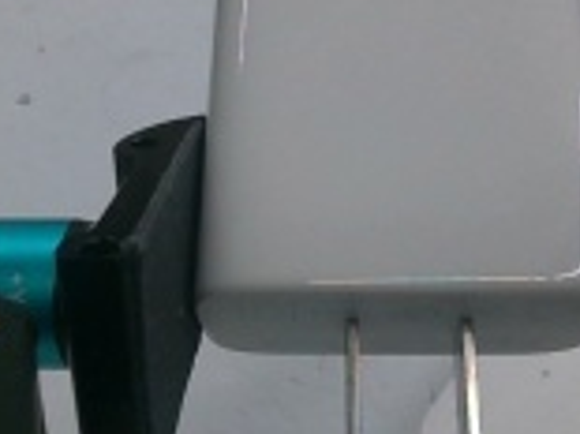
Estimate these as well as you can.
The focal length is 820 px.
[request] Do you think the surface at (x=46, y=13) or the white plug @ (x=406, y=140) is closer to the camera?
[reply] white plug @ (x=406, y=140)
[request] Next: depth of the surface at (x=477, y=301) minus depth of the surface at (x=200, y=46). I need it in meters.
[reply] -0.252
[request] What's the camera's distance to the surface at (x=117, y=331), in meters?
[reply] 0.077
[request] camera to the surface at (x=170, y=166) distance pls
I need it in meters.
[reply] 0.092
